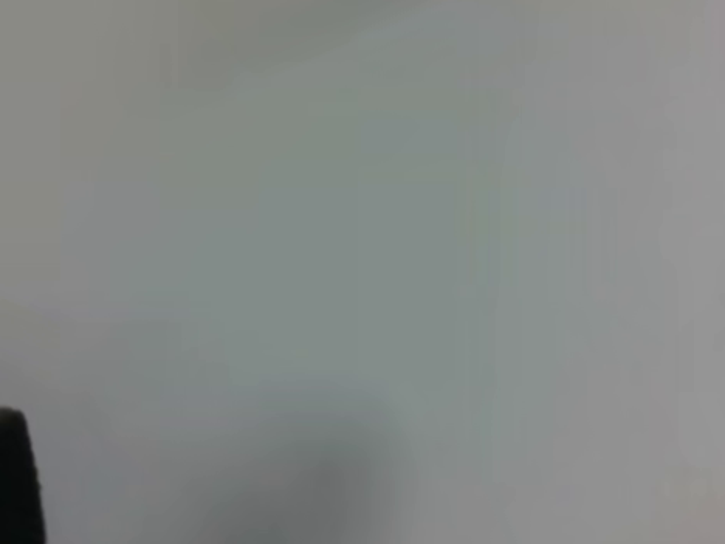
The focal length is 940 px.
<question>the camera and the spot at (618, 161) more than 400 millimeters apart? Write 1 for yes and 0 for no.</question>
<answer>0</answer>
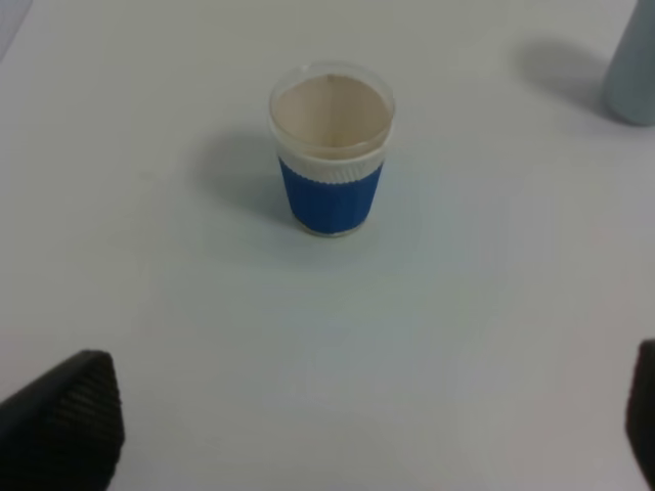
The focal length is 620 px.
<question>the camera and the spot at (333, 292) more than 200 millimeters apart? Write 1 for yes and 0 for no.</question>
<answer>1</answer>
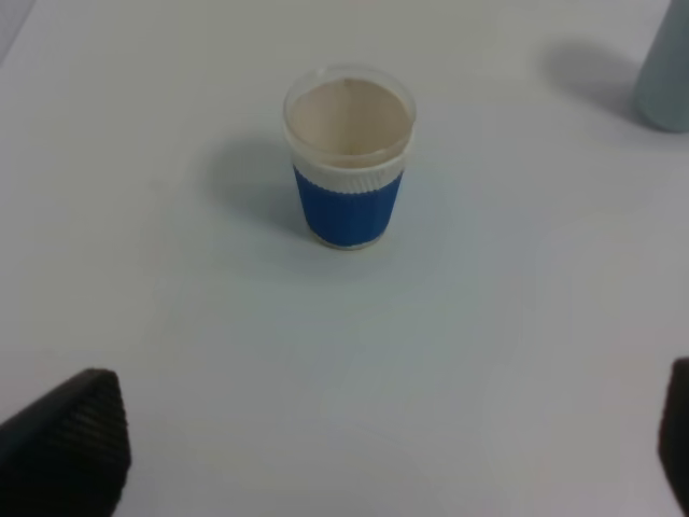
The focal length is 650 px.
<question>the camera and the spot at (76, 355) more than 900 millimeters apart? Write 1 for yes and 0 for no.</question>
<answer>0</answer>
